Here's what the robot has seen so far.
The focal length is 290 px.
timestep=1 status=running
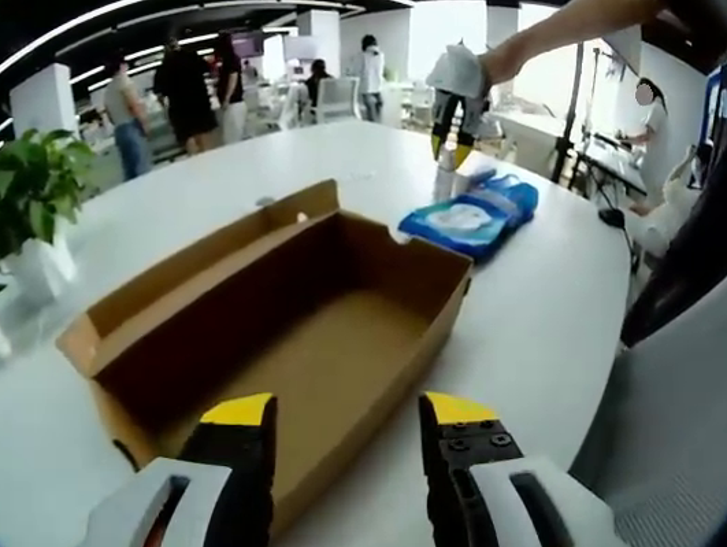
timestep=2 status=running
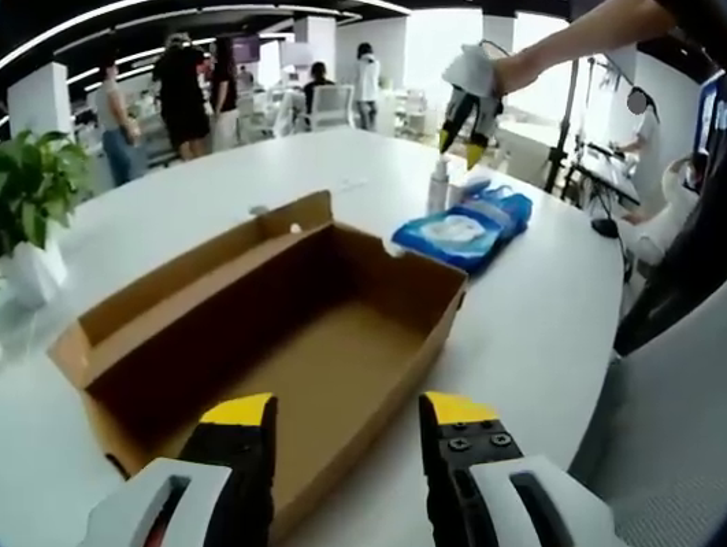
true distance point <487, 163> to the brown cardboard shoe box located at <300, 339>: 363.4 cm
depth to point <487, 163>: 320.4 cm
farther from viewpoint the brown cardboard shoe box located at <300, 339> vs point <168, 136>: point <168, 136>
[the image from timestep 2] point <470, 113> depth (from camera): 43.5 cm
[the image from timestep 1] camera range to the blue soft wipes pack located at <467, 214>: 41.1 cm
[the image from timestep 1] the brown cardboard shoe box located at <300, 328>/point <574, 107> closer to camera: the brown cardboard shoe box located at <300, 328>
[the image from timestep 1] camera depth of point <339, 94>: 262.1 cm
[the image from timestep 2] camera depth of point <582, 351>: 27.5 cm
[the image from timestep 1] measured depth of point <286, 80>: 309.3 cm
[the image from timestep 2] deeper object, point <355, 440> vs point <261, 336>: point <261, 336>
